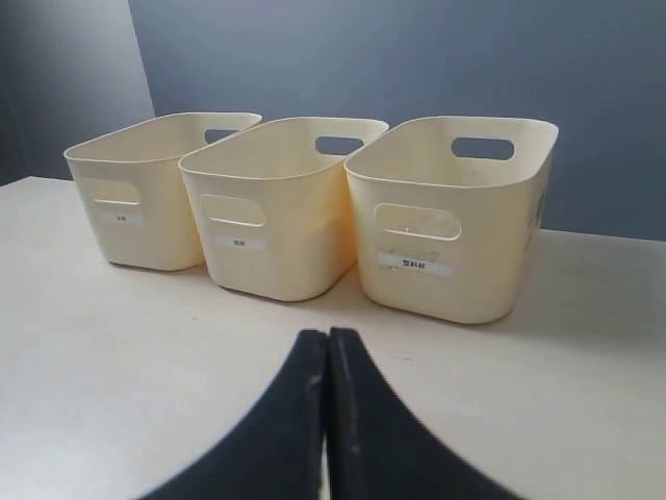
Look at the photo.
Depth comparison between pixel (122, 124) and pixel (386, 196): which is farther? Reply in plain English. Between pixel (122, 124) and pixel (386, 196), the greater distance from the camera belongs to pixel (122, 124).
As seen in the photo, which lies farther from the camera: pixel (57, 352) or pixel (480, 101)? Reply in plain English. Of pixel (57, 352) and pixel (480, 101), the one with the larger depth is pixel (480, 101).
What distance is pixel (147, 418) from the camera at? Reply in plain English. Looking through the camera, pixel (147, 418) is about 41 centimeters away.
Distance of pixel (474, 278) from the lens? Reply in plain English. From the viewpoint of this photo, pixel (474, 278) is 45 centimeters away.
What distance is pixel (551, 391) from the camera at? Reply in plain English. From where the picture was taken, pixel (551, 391) is about 40 centimeters away.
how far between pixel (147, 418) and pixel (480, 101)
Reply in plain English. The direct distance between pixel (147, 418) and pixel (480, 101) works out to 73 centimeters.
